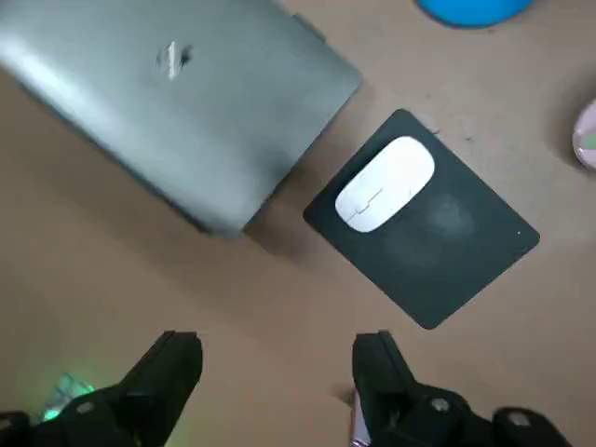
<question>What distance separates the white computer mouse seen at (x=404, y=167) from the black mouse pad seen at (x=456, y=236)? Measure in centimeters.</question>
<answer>Straight-line distance, the white computer mouse seen at (x=404, y=167) to the black mouse pad seen at (x=456, y=236): 10.1 centimetres.</answer>
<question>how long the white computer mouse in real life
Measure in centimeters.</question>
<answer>The real-world length of the white computer mouse comes to approximately 11.1 centimetres.</answer>
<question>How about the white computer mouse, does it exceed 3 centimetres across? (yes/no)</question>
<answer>Yes</answer>
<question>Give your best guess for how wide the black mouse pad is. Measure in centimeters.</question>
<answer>From the image, the width of the black mouse pad is estimated at 20.7 centimetres.</answer>
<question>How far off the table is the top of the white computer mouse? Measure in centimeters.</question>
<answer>Measured up from the table, the highest point of the white computer mouse is at 2.4 centimetres.</answer>
